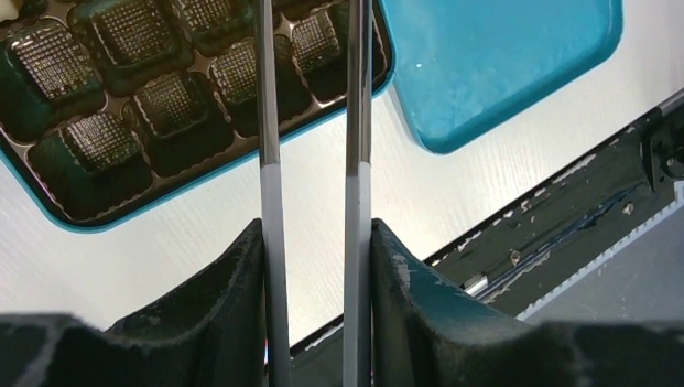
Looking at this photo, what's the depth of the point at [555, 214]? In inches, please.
16.7 inches
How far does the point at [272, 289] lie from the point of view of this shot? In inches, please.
5.0 inches
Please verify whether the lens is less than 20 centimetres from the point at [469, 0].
No
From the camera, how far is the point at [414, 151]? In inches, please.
13.3 inches
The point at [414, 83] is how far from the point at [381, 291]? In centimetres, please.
22.6 centimetres
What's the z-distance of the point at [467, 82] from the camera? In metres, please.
0.329 metres
